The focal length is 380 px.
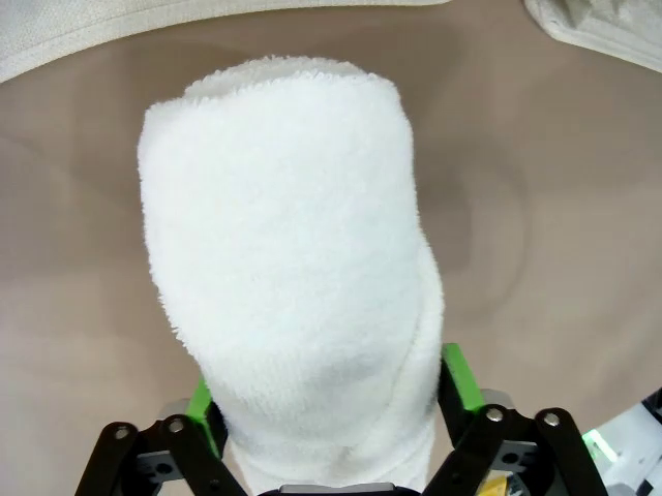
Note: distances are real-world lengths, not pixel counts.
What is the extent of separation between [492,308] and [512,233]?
0.042 m

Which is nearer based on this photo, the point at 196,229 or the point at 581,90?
the point at 196,229

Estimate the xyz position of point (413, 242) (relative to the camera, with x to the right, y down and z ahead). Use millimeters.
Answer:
(21, -3, 93)

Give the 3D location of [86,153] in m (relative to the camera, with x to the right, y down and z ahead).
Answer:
(-0.100, -0.041, 0.128)

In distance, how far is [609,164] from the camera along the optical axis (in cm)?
17.7

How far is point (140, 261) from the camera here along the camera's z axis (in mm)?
147

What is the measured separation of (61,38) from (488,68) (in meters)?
0.181

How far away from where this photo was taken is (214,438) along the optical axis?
3.83 inches

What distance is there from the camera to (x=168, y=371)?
0.164m

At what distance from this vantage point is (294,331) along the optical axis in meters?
0.083

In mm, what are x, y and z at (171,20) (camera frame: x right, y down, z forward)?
(-60, -89, 115)

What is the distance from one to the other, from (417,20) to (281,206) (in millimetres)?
119

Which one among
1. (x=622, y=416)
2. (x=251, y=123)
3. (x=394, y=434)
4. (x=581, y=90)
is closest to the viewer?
(x=251, y=123)

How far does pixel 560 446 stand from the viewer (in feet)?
0.239

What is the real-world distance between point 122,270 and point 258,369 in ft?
0.316

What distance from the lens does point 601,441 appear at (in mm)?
442

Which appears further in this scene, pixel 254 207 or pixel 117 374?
pixel 117 374

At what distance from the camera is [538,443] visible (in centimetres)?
8.1

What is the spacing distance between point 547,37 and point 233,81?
0.555 ft

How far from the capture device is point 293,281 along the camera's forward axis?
0.080 meters

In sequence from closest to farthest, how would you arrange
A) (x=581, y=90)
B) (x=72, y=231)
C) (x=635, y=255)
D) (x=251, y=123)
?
(x=251, y=123) → (x=72, y=231) → (x=581, y=90) → (x=635, y=255)

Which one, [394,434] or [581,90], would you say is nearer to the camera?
[394,434]

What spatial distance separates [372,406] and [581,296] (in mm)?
180
